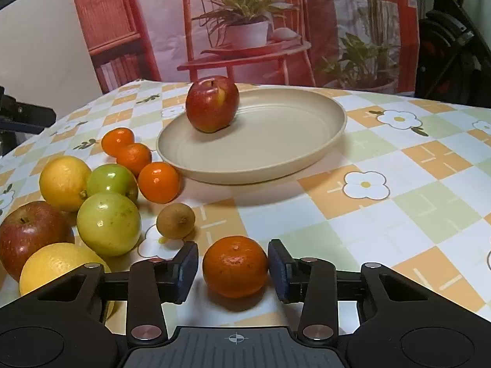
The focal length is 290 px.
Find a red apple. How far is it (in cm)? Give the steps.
Position in the image: (212, 100)
Opposite edges: (185, 104), (238, 104)
Apparent span = 238 - 185 = 53 px
Real span ≈ 6.0 cm
Depth = focal length · real span / apparent span = 290 · 6.0 / 53 = 32.8 cm
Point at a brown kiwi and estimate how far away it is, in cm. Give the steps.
Position in the image: (175, 220)
Opposite edges: (156, 221), (194, 221)
Apparent span = 194 - 156 = 38 px
Real span ≈ 2.7 cm
Depth = focal length · real span / apparent span = 290 · 2.7 / 38 = 20.6 cm
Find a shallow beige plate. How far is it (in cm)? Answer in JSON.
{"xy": [280, 132], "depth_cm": 30.9}
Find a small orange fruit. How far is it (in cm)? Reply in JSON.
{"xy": [234, 262], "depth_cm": 12.7}
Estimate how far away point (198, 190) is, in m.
0.257
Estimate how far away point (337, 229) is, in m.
0.188
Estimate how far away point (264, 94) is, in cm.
37.0
